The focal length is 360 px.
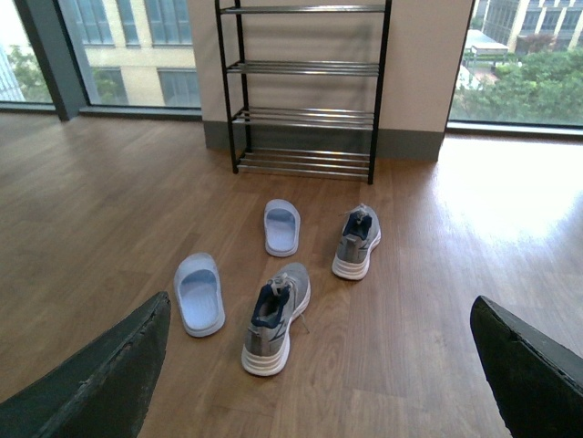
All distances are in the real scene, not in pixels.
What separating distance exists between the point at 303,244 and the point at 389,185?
48.0 centimetres

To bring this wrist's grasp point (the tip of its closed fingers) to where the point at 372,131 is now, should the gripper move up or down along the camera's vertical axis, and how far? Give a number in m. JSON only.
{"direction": "up", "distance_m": 0.353}

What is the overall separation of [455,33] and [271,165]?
77.9cm

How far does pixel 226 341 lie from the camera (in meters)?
0.742

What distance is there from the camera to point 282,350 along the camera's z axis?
0.666 metres

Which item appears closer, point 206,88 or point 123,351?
point 123,351

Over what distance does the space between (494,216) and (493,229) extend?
0.081m

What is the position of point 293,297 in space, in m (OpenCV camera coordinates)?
(0.004, 0.140, 0.690)

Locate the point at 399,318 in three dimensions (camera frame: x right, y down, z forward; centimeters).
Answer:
(23.3, 20.6, 78.3)

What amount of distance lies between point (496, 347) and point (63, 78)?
7.490 ft

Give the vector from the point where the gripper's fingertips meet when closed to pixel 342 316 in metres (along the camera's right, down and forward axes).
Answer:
(0.104, 0.179, 0.690)

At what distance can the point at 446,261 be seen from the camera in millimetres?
947

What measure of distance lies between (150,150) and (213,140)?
28.1 cm

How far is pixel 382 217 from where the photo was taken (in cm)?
113.1

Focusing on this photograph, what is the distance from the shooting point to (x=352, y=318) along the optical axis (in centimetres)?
78.5

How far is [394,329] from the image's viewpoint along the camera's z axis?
75.8cm

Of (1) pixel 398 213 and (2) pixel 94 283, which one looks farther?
(1) pixel 398 213

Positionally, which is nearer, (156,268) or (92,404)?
(92,404)

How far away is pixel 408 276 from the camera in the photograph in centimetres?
89.6

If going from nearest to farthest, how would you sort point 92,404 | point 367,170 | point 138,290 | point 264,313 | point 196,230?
point 92,404 → point 264,313 → point 138,290 → point 196,230 → point 367,170

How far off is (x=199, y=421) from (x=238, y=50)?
3.949 feet

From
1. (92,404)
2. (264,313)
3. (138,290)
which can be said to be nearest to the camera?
(92,404)

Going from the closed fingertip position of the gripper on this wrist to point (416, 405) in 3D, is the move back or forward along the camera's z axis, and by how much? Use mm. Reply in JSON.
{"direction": "forward", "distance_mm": 525}

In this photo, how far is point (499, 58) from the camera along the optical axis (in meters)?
1.635

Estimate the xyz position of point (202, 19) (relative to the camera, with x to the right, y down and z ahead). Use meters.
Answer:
(-0.324, -0.742, 1.311)

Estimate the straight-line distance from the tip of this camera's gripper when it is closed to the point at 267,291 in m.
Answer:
0.572

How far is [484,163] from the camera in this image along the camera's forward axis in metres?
1.485
